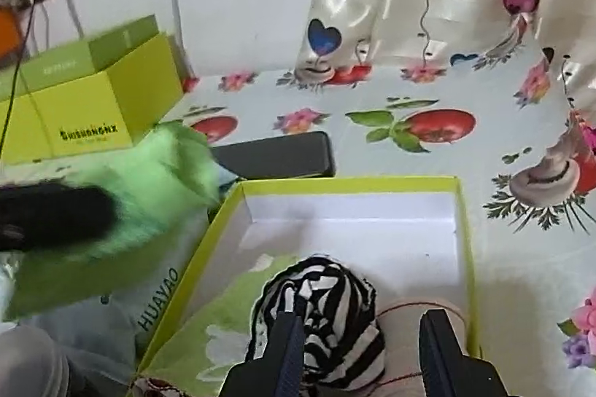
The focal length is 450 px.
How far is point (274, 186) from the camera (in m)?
0.31
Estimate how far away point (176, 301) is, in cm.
22.6
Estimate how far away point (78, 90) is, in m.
0.42
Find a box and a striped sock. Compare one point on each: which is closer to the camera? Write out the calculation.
Box: pixel (461, 238), depth ~ 25.5 cm
Striped sock: pixel (323, 317), depth ~ 16.8 cm
Depths: 16.8 < 25.5
Closer to the camera: striped sock
